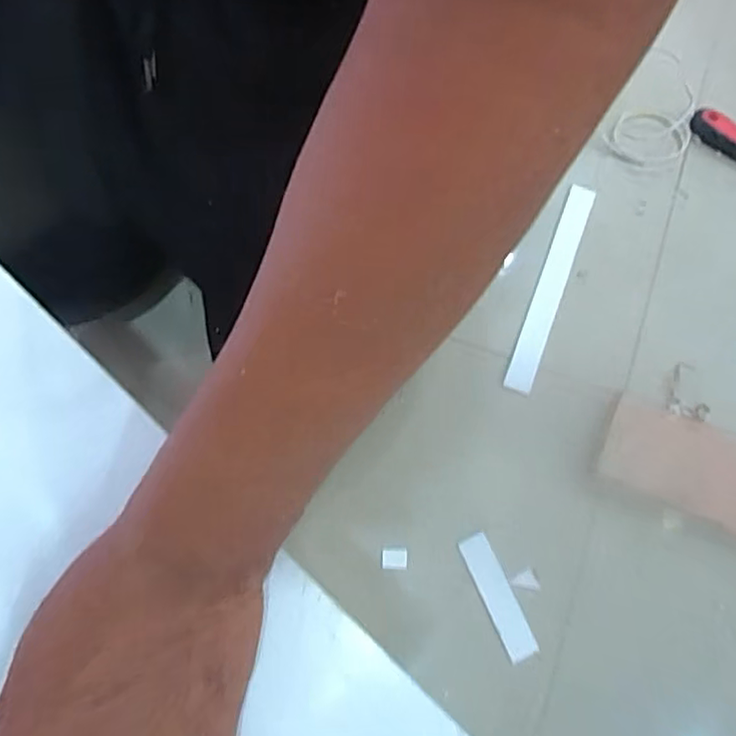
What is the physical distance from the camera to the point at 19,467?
0.954 ft

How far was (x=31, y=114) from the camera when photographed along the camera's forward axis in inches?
17.11

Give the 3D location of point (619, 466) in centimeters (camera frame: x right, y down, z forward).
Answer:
(23.5, 9.2, 56.8)

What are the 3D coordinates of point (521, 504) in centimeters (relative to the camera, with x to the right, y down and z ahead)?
(14.0, 12.5, 55.6)

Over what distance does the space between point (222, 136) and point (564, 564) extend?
451 millimetres

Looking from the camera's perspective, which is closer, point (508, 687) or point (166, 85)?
point (166, 85)

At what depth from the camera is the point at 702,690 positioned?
50.7 centimetres

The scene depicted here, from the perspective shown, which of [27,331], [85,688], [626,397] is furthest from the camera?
[626,397]

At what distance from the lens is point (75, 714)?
0.208 m

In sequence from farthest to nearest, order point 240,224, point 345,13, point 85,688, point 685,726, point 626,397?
1. point 626,397
2. point 685,726
3. point 240,224
4. point 345,13
5. point 85,688

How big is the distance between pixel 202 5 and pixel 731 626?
62.9cm

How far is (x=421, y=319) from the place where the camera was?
0.184m

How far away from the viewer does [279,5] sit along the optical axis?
1.243 feet

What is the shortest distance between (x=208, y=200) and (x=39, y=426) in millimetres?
208

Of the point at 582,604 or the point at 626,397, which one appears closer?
the point at 582,604

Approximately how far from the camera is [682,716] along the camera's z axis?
0.501 metres

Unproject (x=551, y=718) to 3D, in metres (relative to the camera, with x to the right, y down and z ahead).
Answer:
(0.151, 0.288, 0.499)

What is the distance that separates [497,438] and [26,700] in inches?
17.15

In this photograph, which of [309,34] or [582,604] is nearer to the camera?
[309,34]

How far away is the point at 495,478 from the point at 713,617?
21.6 centimetres

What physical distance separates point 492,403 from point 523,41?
463 mm

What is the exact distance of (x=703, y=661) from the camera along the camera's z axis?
1.687 ft

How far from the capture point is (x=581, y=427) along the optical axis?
579 mm
